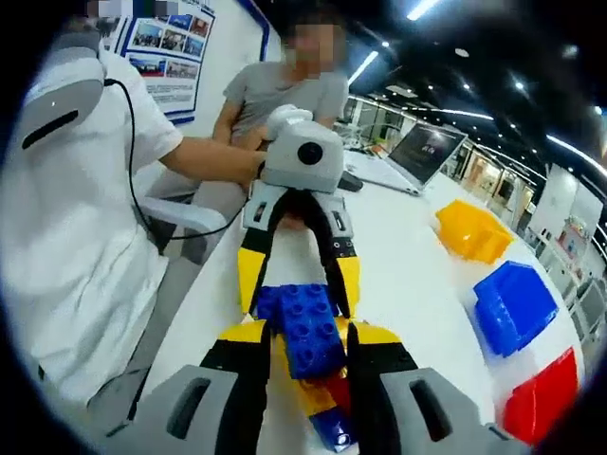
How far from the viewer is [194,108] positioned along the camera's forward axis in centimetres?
141.4

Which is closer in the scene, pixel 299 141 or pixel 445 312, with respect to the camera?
pixel 299 141

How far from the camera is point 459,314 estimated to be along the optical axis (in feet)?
0.601

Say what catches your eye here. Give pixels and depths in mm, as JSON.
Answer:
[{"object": "laptop", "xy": [427, 152], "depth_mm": 547}, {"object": "blue block", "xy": [308, 332], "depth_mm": 100}]

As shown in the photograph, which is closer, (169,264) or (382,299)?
(382,299)

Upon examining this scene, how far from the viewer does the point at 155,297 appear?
0.236 m

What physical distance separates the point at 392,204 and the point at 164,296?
48.9 centimetres

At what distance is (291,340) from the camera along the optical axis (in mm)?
97

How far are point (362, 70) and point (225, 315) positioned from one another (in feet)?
18.551

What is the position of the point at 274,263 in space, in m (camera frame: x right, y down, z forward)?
(-0.036, 0.037, 0.208)

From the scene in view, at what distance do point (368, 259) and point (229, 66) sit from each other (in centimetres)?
232.0

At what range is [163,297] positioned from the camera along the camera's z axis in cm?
24.9

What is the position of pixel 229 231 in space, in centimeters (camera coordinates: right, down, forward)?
(-9.9, 0.3, 23.6)

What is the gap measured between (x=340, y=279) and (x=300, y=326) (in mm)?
60

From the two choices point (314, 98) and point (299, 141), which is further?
point (314, 98)

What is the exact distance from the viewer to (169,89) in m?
1.006

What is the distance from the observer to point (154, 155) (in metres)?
0.262

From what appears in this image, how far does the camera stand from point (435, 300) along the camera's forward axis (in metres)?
0.201
